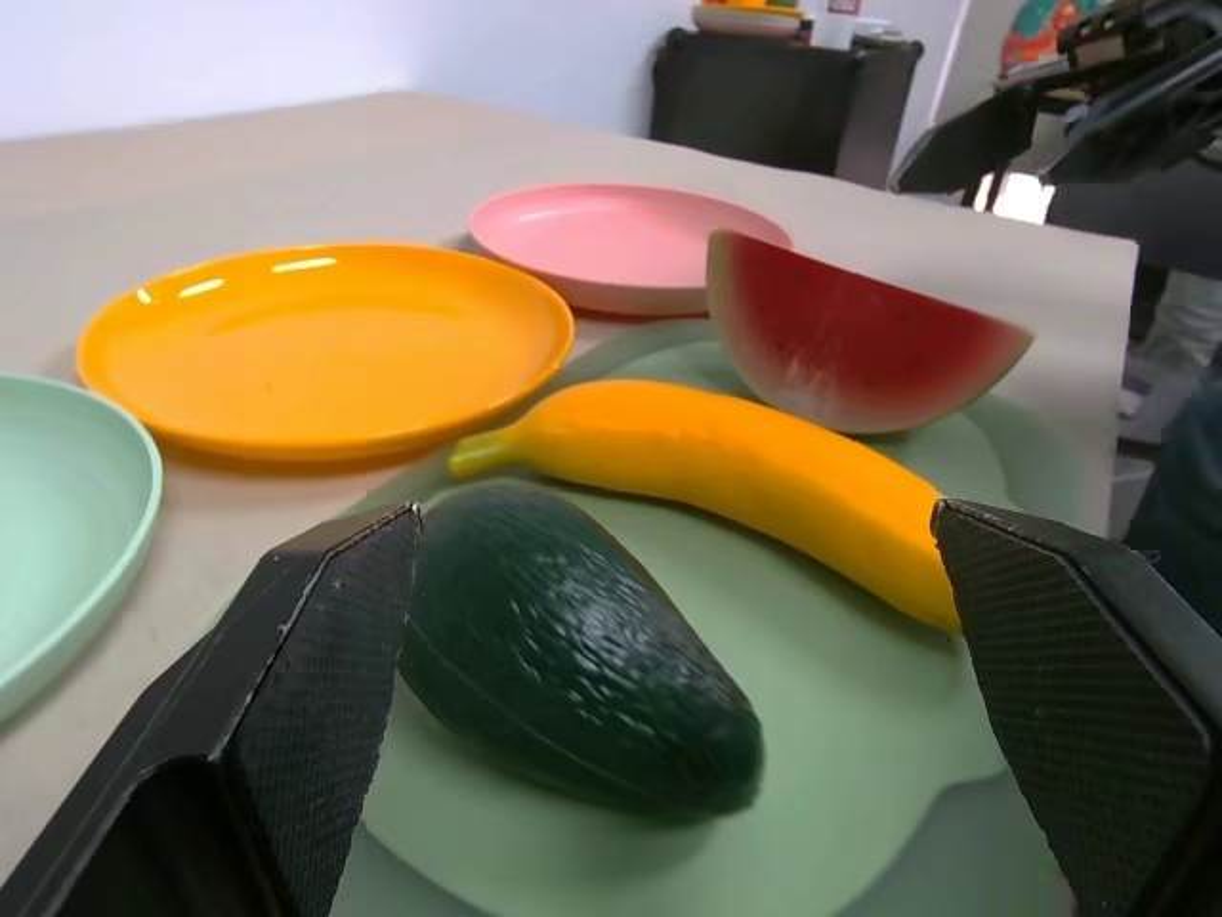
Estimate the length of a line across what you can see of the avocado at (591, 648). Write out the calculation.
Actual span ≈ 5.2 cm
Edges: (480, 755), (657, 586)
Apparent span = √((657 - 480)² + (755 - 586)²) = 245 px
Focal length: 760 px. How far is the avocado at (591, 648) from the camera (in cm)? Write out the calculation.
Distance from the camera = focal length × actual span / apparent span = 760 × 5.2 / 245 = 16.1 cm
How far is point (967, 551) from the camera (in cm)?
9.5
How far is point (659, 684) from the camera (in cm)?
15.0
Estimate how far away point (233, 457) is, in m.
0.268
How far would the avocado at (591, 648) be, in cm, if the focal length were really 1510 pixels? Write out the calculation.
Distance from the camera = focal length × actual span / apparent span = 1510 × 5.2 / 245 = 32.0 cm
